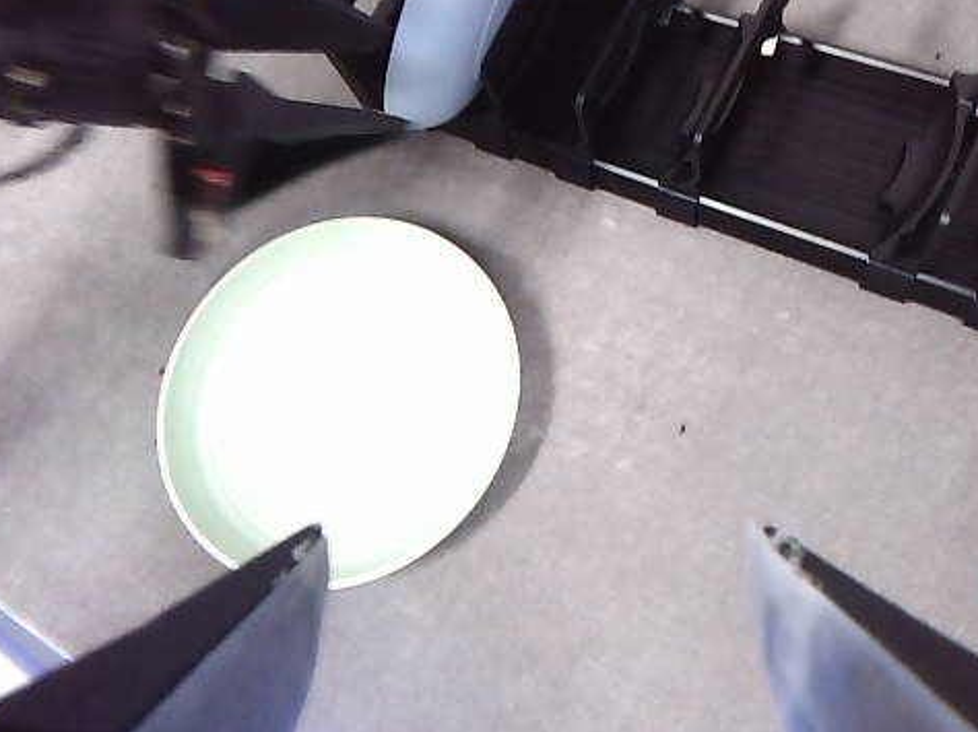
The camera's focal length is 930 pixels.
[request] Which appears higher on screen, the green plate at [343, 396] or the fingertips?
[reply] the green plate at [343, 396]
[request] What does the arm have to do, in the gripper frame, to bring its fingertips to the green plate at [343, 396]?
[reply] left 11 cm, down 12 cm, forward 35 cm
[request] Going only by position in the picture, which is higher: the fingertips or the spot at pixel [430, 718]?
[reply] the fingertips
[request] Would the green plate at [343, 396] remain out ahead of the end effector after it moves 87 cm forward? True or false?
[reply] false
